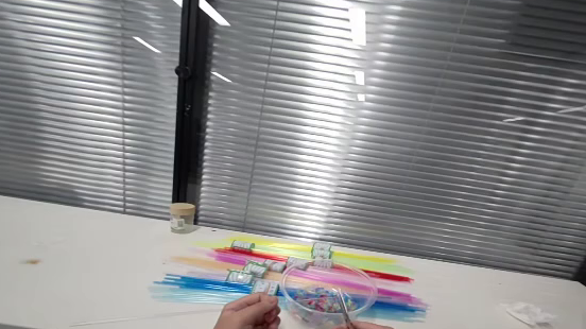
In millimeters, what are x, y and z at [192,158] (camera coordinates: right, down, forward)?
(-251, -11, 906)

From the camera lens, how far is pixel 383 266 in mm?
644

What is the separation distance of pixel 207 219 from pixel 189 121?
356 mm

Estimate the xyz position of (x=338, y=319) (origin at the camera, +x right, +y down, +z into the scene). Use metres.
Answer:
(0.060, 0.278, 0.405)

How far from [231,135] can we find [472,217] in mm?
694

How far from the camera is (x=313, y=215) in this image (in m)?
0.909

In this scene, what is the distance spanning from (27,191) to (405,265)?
3.536 ft

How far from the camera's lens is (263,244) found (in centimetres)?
70.6

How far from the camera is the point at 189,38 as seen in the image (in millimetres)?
828

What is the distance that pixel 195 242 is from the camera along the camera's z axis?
69.2 cm

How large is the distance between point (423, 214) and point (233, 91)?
0.632m

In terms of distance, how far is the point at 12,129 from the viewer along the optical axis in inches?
39.35

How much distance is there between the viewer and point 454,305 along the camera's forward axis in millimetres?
504

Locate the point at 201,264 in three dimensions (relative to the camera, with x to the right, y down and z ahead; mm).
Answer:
(-168, 239, 588)

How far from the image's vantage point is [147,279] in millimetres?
524

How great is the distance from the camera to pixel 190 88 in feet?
2.807
